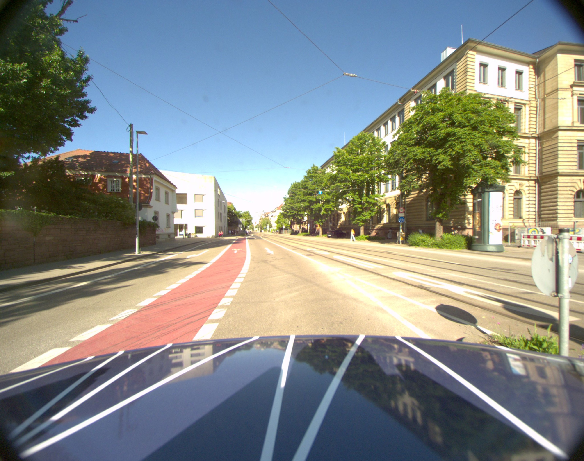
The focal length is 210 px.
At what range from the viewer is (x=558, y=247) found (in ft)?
43.8

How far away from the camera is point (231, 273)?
8319mm

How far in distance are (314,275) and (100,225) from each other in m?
15.2

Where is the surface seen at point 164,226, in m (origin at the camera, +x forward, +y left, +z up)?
(27.08, 17.04, 0.85)

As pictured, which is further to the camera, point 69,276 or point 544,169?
point 544,169

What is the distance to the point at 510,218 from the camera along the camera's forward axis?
21354 millimetres

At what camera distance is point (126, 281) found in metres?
7.50

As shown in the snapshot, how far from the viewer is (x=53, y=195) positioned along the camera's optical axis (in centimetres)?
1284

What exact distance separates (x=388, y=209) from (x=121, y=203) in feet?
106

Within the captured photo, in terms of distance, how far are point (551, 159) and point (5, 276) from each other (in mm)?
40441

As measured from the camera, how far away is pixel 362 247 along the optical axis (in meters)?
18.3

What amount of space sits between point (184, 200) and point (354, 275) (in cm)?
4614

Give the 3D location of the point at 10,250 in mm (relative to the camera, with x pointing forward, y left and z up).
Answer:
(8644, 11905, -750)

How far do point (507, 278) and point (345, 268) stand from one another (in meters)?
5.25

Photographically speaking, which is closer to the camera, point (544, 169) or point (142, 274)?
point (142, 274)

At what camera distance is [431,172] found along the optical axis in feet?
52.9

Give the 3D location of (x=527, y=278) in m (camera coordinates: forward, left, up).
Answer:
(6.82, -7.81, -1.52)

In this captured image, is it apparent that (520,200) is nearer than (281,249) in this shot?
No

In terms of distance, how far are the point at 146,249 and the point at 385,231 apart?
3073cm

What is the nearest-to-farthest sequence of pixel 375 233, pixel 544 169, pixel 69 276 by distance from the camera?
1. pixel 69 276
2. pixel 544 169
3. pixel 375 233

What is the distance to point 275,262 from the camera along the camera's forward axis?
10921mm

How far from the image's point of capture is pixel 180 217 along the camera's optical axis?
146 ft

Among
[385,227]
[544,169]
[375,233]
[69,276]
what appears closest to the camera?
[69,276]
